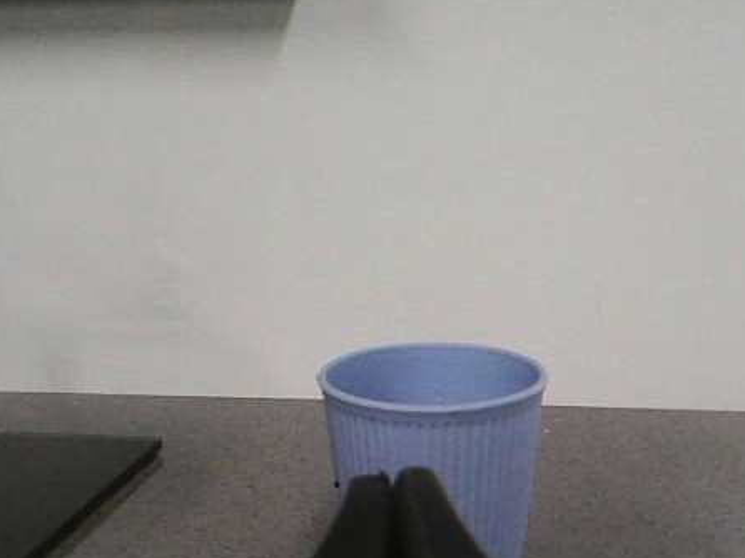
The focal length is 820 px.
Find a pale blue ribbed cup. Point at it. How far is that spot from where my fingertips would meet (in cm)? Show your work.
Where the fingertips would meet: pixel (405, 532), depth ≈ 11.7 cm
Pale blue ribbed cup: pixel (455, 410), depth ≈ 25.6 cm
Ahead = object depth - fingertip depth = 25.6 - 11.7 = 13.9 cm
Right of the fingertips ≈ 1.6 cm
Down from the fingertips ≈ 0.0 cm
Distance = sqrt(ahead^2 + right^2 + down^2) = sqrt(13.9^2 + 1.6^2 + 0.0^2) = 14.0 cm
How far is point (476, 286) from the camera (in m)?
0.581
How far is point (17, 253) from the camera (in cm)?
61.4
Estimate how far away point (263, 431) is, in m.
0.543
